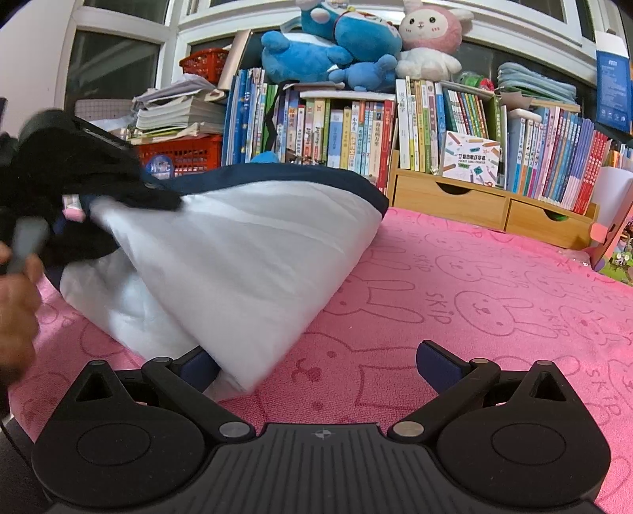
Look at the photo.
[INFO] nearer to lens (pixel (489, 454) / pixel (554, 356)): pixel (489, 454)
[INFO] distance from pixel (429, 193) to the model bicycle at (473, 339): model bicycle not found
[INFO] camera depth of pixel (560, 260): 38.7 cm
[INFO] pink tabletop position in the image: (475, 301)
